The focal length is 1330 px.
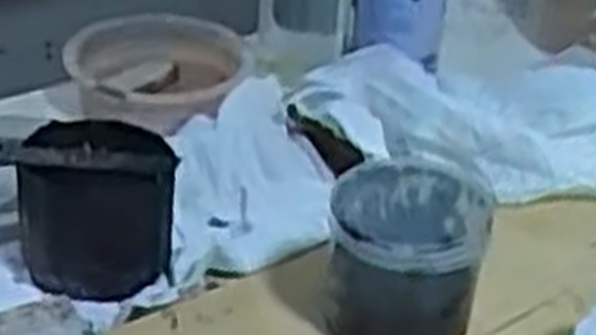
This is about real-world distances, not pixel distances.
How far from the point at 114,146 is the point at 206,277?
91mm

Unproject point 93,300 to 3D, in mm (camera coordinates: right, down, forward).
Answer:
(-114, 74, 743)

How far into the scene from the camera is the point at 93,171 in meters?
0.732

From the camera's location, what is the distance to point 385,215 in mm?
725

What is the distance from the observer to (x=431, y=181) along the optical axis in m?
0.723

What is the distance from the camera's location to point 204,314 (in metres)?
0.707

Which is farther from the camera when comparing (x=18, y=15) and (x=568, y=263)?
(x=18, y=15)

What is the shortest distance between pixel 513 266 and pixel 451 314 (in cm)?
9.4

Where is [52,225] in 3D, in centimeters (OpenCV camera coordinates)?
(-13.8, 3.3, 75.4)

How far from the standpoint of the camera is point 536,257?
784mm

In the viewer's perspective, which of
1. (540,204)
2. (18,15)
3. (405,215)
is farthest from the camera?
(18,15)

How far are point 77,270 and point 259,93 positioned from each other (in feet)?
0.669

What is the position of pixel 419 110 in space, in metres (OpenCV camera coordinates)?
(0.077, -0.036, 0.849)

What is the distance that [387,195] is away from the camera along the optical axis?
2.364ft

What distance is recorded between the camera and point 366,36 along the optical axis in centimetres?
95.9

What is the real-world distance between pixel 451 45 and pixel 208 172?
0.338m

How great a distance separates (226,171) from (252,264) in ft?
0.305

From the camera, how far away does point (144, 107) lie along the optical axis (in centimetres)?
87.3

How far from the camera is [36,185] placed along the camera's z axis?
2.423 ft

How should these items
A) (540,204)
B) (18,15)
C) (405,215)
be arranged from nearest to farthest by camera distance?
(405,215) → (540,204) → (18,15)

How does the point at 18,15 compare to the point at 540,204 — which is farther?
the point at 18,15

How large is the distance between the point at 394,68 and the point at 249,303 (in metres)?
0.275
